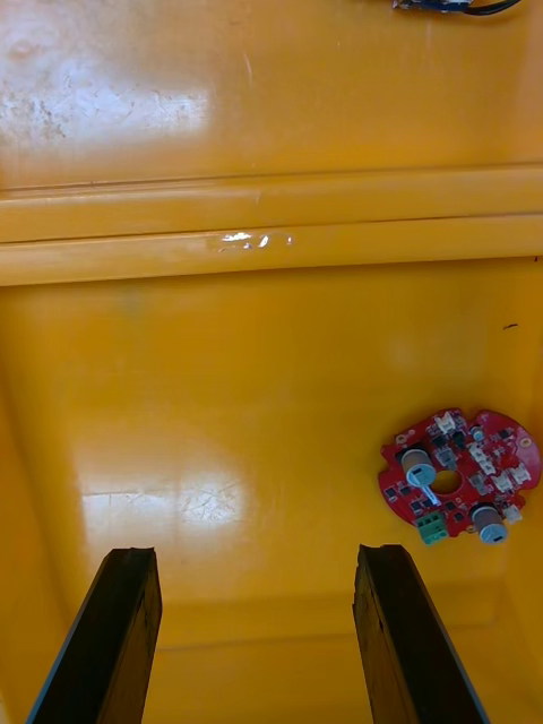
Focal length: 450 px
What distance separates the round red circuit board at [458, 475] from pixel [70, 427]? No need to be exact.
9 in
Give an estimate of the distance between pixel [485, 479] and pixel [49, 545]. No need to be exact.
11 in
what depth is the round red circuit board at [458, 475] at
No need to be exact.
10 in
